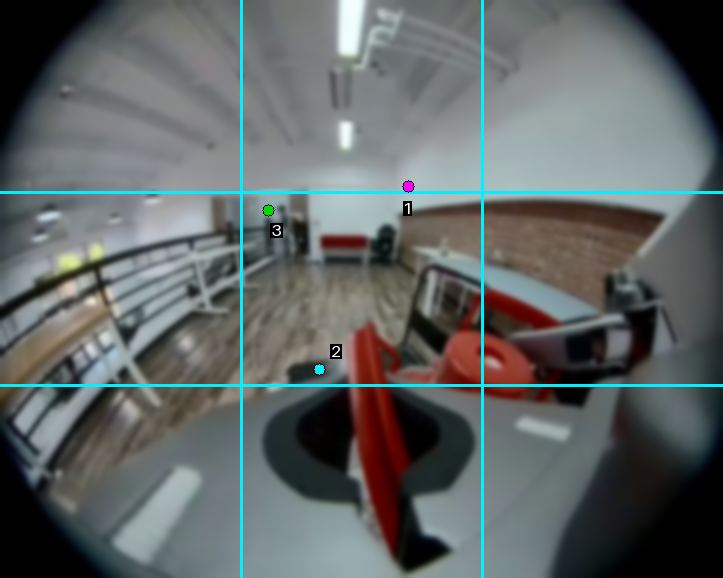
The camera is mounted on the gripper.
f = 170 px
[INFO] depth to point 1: 2.18 m
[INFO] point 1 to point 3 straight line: 3.03 m
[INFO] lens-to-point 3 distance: 3.32 m
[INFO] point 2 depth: 0.64 m
